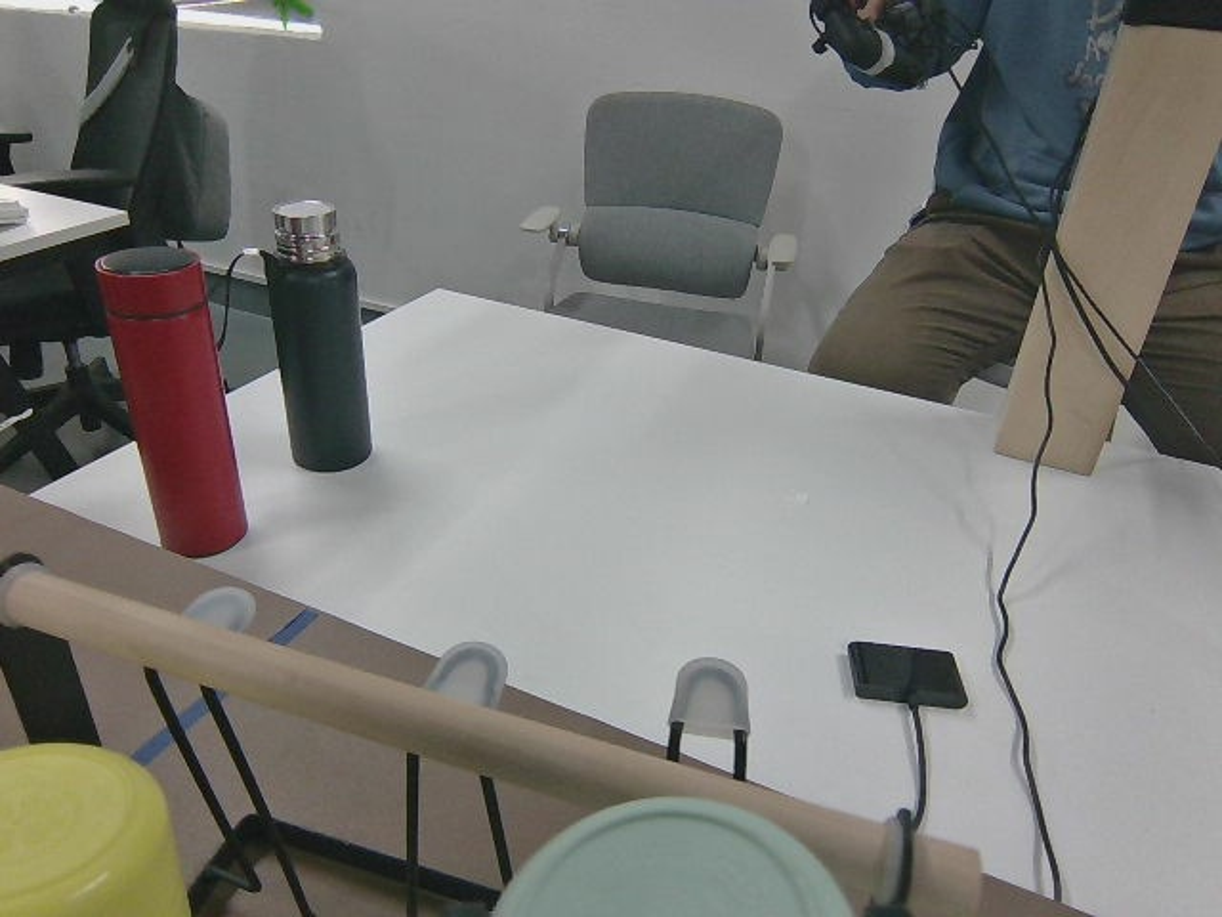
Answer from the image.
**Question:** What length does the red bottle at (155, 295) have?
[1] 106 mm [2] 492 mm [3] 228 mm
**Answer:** 3

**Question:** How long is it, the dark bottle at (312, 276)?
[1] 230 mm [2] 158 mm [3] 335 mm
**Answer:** 1

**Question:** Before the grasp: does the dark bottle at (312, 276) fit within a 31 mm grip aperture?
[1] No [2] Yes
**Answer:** 1

